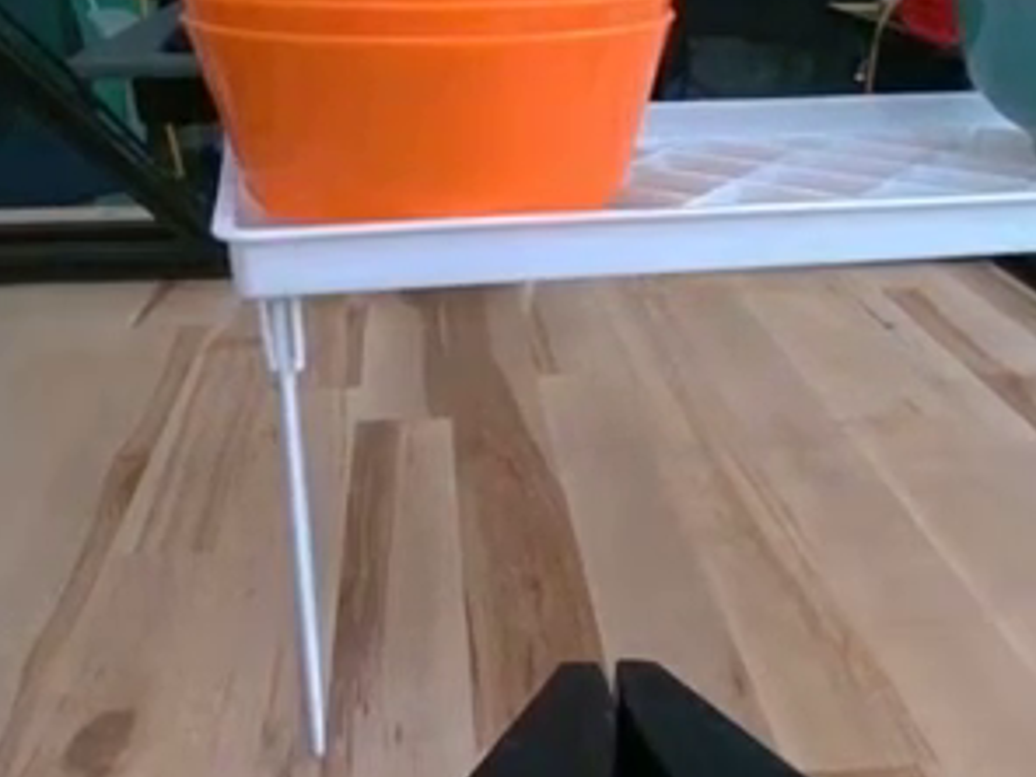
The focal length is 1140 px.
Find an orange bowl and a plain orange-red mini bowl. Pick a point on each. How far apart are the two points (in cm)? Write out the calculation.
Orange bowl: at (386, 127), depth ≈ 25.7 cm
Plain orange-red mini bowl: at (229, 8), depth ≈ 25.1 cm
Offset across the image ≈ 4.2 cm
Depth offset = 25.7 - 25.1 = 0.6 cm
Total distance = √(offset across the image² + depth offset²) = √(4.2² + 0.6²) = 4.2 cm
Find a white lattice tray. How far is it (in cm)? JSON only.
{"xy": [922, 211], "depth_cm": 27.3}
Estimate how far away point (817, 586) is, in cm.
40.6
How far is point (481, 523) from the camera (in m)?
0.447
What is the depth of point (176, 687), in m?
0.357
